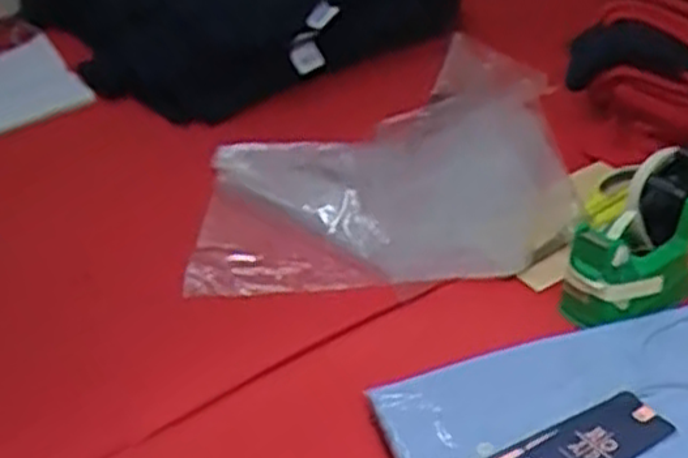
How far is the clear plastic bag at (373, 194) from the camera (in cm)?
83.4
